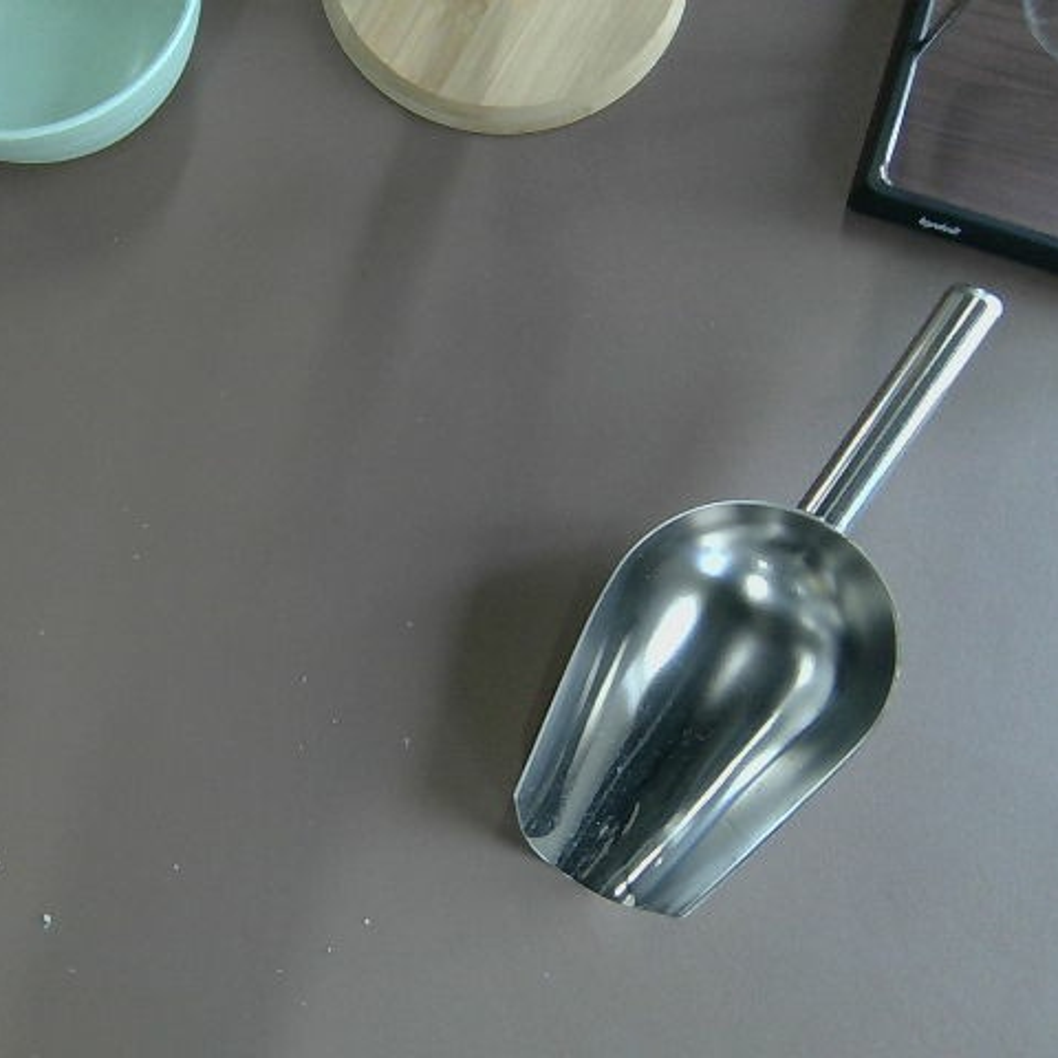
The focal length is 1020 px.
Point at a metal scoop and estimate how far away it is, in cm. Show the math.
Location: (728, 673)
Endpoints: (605, 897), (921, 328)
Size in pixels = √((921 − 605)² + (897 − 328)²) = 651 px
True size ≈ 22.1 cm
Distance = focal length × true size / size in pixels = 1020 × 22.1 / 651 = 34.6 cm
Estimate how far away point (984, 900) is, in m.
0.361
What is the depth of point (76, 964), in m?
0.360
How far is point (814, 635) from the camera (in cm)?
35.0
